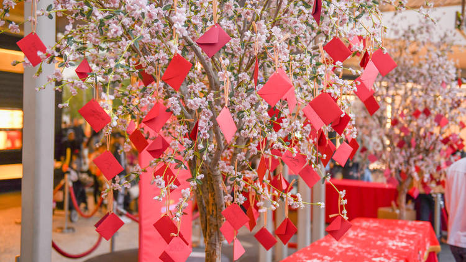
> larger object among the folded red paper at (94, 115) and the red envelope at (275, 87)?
The red envelope.
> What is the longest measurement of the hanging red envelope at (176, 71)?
0.10 metres.
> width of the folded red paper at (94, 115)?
0.07 metres.
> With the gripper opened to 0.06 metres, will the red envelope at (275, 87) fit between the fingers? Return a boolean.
False
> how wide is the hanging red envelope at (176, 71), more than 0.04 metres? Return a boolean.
True
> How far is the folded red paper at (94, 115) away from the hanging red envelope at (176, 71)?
0.33 metres.
